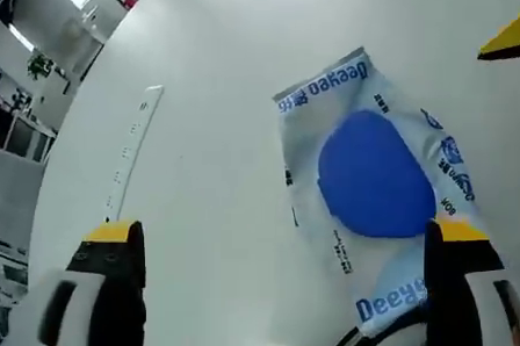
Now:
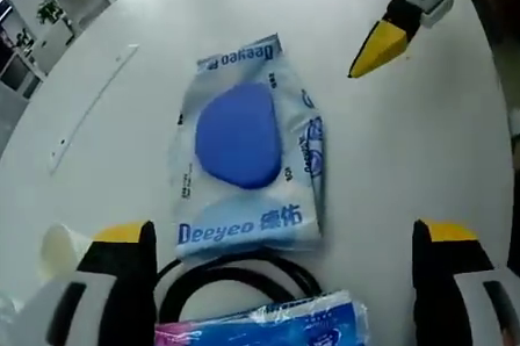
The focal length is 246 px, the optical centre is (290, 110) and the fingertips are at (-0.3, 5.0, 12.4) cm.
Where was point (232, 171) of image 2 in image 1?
[393, 224]
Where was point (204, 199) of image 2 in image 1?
[373, 265]
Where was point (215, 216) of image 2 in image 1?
[392, 278]
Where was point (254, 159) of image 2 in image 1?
[411, 203]
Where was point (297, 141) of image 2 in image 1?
[438, 168]
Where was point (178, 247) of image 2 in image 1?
[365, 326]
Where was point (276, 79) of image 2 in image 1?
[385, 101]
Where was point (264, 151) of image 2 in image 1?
[415, 190]
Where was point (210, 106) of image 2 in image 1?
[325, 152]
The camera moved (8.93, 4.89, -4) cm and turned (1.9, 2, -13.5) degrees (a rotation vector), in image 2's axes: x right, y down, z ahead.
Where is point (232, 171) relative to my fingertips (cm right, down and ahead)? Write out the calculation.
Match in image 1: (393, 224)
Lens distortion: too large to triangulate
Estimated depth ≈ 18.6 cm
Right of the camera ≈ -4.5 cm
Down from the camera ≈ 4.8 cm
Offset = (right, down, depth) − fingertips = (-4.5, 4.8, 18.6) − (-0.3, 5.0, 12.4) = (-4.2, -0.2, 6.2) cm
Between the fingers? no
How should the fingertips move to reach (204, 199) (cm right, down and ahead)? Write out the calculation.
Match in image 1: (373, 265)
Lens distortion: too large to triangulate
Estimated depth ≈ 17.4 cm
Right of the camera ≈ -6.6 cm
Down from the camera ≈ 6.9 cm
Offset = (right, down, depth) − fingertips = (-6.6, 6.9, 17.4) − (-0.3, 5.0, 12.4) = (-6.3, 1.9, 5.0) cm
Between the fingers? no
